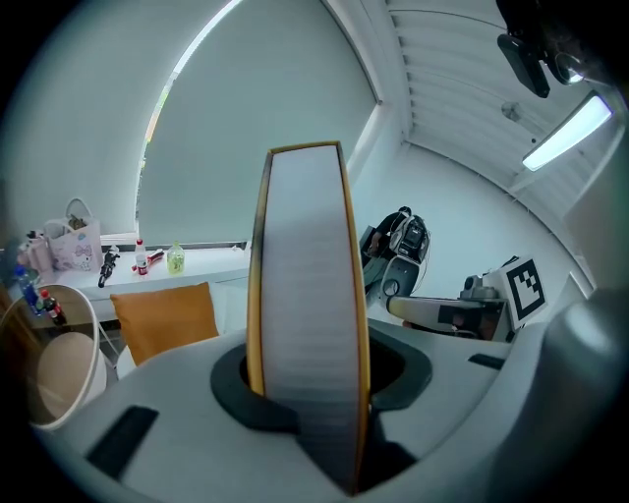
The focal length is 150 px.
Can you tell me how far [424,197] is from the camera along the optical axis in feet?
7.079

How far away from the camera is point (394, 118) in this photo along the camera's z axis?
1595 mm

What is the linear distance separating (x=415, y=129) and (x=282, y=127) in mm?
2800

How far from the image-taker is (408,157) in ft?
7.383

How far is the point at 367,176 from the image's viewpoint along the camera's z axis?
186.2cm

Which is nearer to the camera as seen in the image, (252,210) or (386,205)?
(252,210)

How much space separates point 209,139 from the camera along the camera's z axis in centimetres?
59.8

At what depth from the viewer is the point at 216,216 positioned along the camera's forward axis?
88.5 centimetres

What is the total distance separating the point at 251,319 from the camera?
0.201 ft

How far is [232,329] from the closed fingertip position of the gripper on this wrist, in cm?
74.9

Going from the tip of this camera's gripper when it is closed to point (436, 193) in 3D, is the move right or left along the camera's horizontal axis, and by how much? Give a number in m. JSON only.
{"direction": "right", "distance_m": 2.010}

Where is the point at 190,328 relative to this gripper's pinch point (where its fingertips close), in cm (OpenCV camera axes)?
(-45.9, 22.9, 28.1)

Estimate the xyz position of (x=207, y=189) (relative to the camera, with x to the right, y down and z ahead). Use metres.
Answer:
(-0.667, -0.364, 0.746)

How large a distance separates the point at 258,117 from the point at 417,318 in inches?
46.15

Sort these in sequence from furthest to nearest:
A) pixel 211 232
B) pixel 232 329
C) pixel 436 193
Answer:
pixel 436 193, pixel 211 232, pixel 232 329

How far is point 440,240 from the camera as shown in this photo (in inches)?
79.94

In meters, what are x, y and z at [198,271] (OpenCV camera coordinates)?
(-0.750, 0.142, 0.779)

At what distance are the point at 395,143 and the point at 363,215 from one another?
1.371 metres

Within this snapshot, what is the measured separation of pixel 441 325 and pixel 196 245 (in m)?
1.271

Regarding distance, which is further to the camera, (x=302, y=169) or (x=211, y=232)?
(x=211, y=232)

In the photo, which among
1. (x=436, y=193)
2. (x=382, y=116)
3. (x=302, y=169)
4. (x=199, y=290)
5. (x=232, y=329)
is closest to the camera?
(x=302, y=169)

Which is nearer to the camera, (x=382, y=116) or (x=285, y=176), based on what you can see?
(x=285, y=176)

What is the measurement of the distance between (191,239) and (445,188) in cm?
336.2

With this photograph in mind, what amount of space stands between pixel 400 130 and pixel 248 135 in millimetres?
2506

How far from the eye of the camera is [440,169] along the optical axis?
197.7 centimetres

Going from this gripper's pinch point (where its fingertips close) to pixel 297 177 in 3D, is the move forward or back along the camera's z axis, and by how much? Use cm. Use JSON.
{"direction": "back", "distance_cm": 2.4}

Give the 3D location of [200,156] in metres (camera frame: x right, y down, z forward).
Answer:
(-0.643, -0.509, 0.614)
